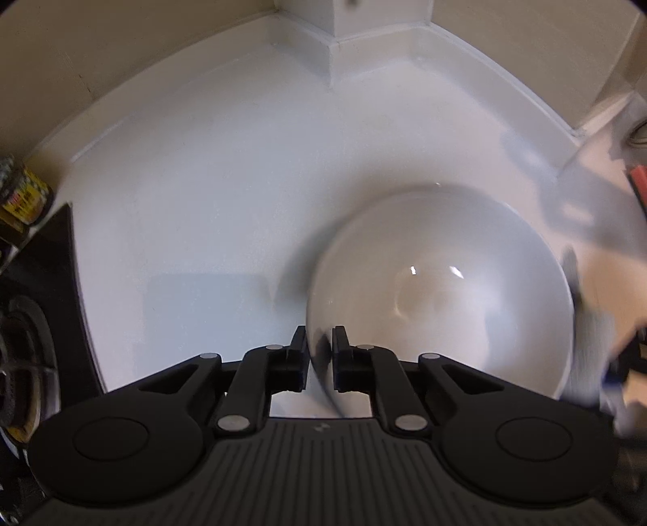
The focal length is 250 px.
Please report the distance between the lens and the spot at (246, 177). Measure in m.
About 0.254 m from the camera.

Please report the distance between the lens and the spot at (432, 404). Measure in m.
About 0.066 m from the camera.

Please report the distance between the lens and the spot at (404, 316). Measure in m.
About 0.185 m from the camera.

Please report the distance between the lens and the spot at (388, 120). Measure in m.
About 0.282 m from the camera.

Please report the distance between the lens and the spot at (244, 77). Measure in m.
About 0.337 m from the camera.

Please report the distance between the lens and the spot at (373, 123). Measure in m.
About 0.280 m from the camera.

